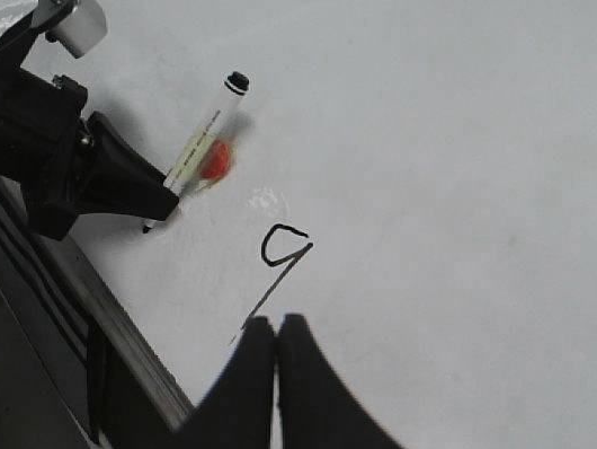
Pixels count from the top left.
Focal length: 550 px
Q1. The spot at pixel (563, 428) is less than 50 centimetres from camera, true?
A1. Yes.

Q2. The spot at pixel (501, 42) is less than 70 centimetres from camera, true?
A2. Yes.

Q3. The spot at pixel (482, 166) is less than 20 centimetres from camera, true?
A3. No.

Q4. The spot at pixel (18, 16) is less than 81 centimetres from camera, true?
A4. Yes.

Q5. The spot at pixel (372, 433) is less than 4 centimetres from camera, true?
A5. No.

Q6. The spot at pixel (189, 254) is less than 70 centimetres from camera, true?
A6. Yes.

